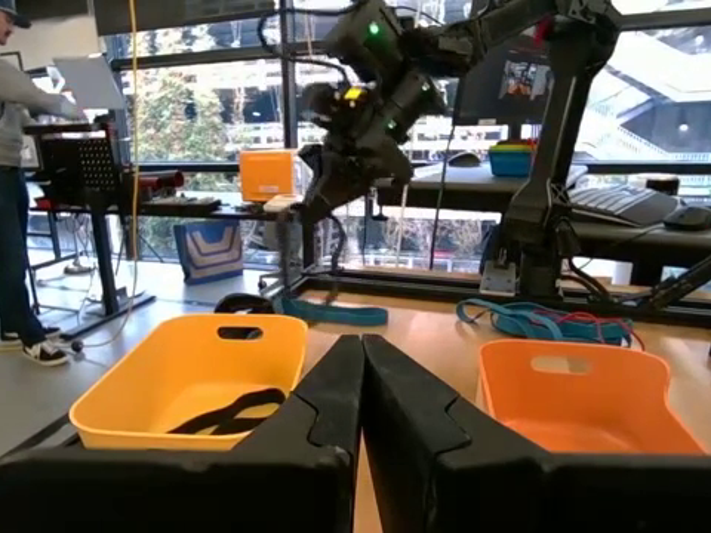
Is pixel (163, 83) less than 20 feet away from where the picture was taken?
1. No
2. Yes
2

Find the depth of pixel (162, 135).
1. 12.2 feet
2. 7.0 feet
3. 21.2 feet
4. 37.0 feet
1

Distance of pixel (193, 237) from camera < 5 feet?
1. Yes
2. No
2

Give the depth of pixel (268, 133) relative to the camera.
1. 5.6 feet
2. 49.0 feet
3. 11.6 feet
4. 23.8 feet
3

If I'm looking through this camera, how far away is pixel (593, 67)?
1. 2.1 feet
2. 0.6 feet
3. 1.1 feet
1

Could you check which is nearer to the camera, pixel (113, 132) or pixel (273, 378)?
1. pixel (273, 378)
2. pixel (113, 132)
1

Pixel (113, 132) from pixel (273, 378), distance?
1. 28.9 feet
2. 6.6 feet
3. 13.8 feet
2

